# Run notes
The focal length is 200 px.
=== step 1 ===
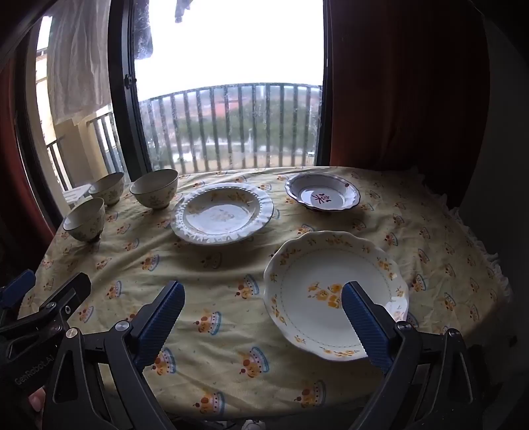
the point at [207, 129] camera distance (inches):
27
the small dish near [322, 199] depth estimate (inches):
18
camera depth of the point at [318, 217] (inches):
16
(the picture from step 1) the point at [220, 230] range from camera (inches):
15
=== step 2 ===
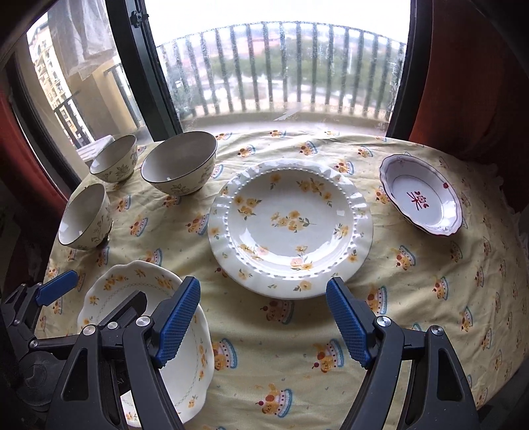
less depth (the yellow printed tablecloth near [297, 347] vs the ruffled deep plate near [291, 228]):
yellow printed tablecloth
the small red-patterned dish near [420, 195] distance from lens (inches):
11
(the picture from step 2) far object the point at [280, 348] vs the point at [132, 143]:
point at [132, 143]
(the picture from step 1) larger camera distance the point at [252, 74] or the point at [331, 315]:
point at [252, 74]
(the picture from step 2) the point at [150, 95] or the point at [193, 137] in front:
point at [193, 137]
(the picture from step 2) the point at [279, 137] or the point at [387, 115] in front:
point at [279, 137]
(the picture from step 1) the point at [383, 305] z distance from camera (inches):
10
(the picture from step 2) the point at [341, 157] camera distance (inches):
14
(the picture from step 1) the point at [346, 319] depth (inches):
9
